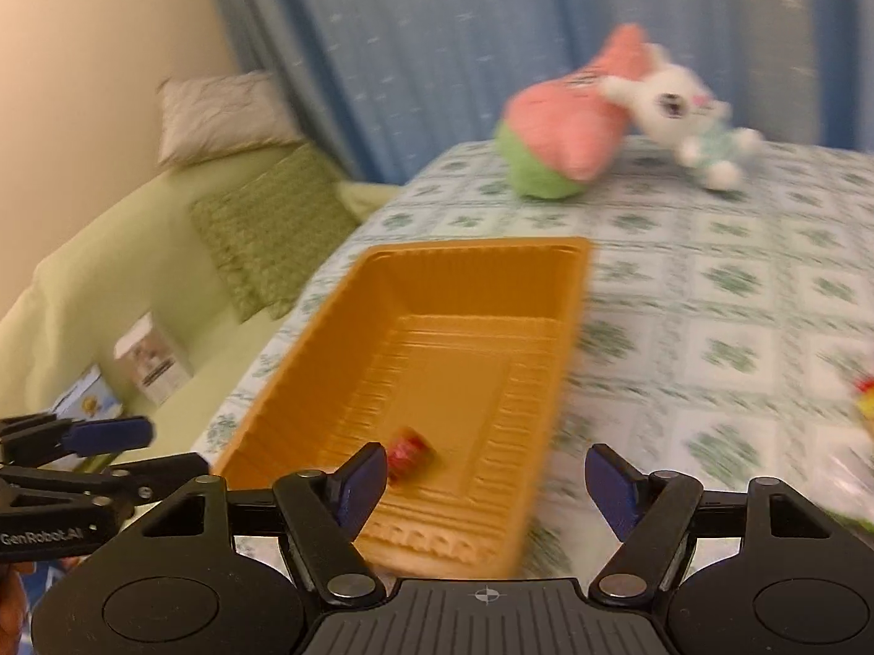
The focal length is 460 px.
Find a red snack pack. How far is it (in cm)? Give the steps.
Location: (410, 453)
Opposite edges: (391, 439), (415, 471)
Span in the image = √((415 - 391)² + (471 - 439)²) = 40 px
Physical span ≈ 2.7 cm
Distance = focal length × physical span / span in the image = 460 × 2.7 / 40 = 31.1 cm
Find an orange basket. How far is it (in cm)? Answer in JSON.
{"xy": [451, 339], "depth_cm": 40.0}
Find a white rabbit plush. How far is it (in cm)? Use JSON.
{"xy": [671, 104], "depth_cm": 42.5}
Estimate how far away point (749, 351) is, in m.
0.308
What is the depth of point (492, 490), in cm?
28.4
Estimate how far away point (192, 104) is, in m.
1.044
